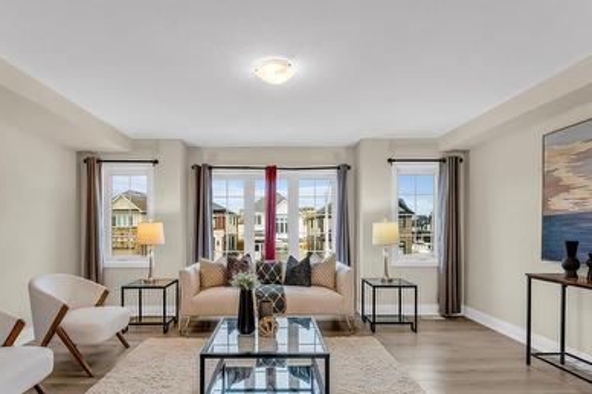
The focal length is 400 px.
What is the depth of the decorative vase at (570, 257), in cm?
338.9
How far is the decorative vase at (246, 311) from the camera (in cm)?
332.6
